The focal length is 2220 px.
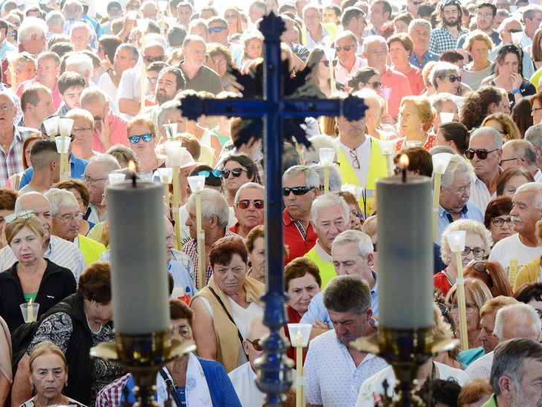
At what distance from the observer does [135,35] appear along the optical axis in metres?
33.9

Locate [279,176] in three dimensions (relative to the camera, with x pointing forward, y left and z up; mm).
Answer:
(4258, -17, 52)

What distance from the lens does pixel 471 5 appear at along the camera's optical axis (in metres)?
38.1

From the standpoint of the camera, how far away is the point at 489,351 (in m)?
11.7

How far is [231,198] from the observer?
17.0 m

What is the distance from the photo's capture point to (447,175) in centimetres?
1565

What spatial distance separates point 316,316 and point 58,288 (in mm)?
1661

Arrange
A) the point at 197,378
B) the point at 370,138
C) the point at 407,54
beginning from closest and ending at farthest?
the point at 197,378
the point at 370,138
the point at 407,54

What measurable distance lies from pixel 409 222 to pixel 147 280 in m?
0.47

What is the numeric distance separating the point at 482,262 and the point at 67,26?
1001 inches

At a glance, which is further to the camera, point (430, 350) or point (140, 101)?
point (140, 101)

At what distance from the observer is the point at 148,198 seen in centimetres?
381

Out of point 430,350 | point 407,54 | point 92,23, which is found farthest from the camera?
point 92,23

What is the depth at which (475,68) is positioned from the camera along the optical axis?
27.1 metres

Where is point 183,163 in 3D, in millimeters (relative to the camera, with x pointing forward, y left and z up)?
(17894, 704, 319)

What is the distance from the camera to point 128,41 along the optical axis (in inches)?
1395

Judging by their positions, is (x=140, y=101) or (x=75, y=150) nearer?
(x=75, y=150)

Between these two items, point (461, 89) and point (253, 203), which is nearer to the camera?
point (253, 203)

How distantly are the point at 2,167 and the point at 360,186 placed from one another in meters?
3.46

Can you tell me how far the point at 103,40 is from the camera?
30948mm

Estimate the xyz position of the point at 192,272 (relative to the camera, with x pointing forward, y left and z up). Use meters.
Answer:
(14.59, 0.52, -0.45)

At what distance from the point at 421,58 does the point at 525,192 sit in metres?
15.4

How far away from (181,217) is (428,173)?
2.32 metres
